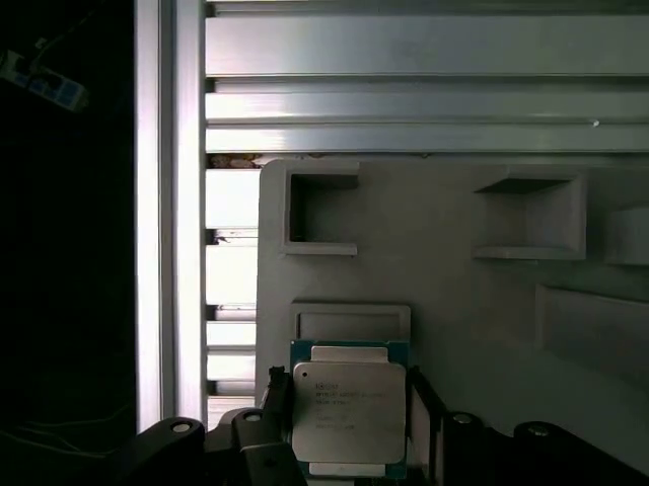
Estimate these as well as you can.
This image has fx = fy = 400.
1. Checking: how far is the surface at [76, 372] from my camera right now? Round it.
Roughly 104 cm
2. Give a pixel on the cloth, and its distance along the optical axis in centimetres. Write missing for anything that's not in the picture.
missing
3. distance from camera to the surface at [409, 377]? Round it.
Roughly 15 cm
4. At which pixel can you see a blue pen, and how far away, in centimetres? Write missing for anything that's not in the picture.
missing
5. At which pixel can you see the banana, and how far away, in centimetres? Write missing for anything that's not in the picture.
missing
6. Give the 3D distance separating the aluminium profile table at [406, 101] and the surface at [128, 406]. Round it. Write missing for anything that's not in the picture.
Roughly 111 cm
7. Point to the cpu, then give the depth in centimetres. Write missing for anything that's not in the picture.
[350, 410], 15 cm
